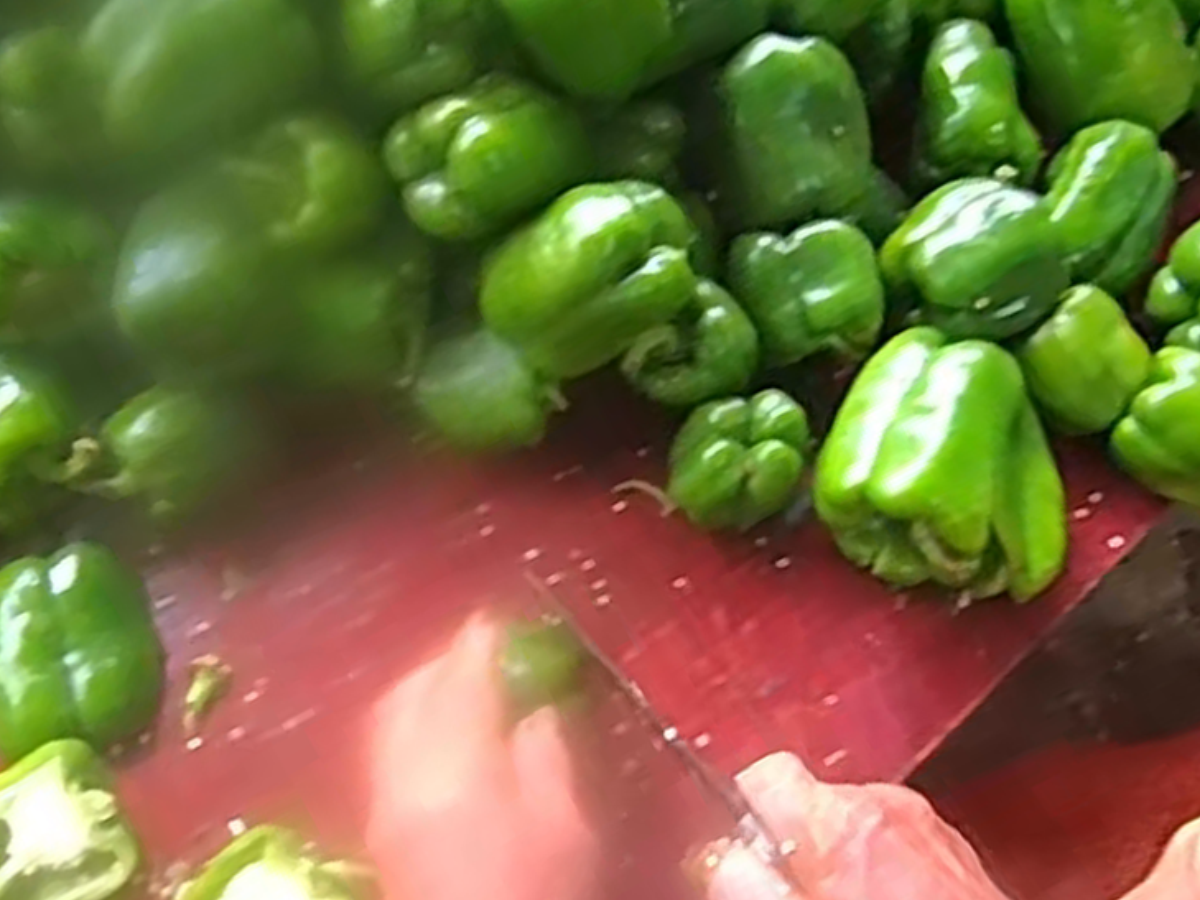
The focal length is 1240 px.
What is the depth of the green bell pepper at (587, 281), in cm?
55.3
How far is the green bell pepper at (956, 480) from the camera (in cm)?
59.9
